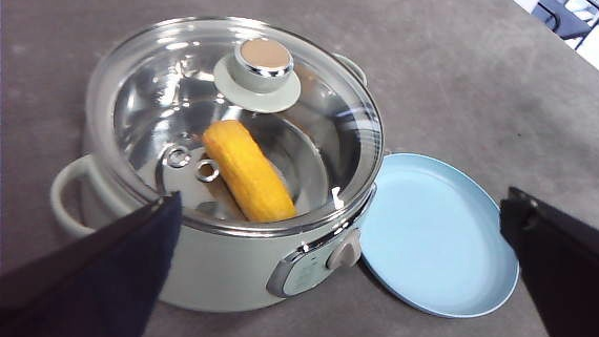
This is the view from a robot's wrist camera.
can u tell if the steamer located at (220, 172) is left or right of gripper left
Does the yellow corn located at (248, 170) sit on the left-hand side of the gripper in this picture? yes
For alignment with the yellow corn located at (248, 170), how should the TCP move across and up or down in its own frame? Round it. 8 centimeters to the left and 12 centimeters down
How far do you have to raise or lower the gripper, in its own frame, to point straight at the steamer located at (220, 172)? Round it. 14 centimeters down
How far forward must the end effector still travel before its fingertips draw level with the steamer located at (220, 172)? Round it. 27 centimeters
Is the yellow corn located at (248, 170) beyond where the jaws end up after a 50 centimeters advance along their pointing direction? no
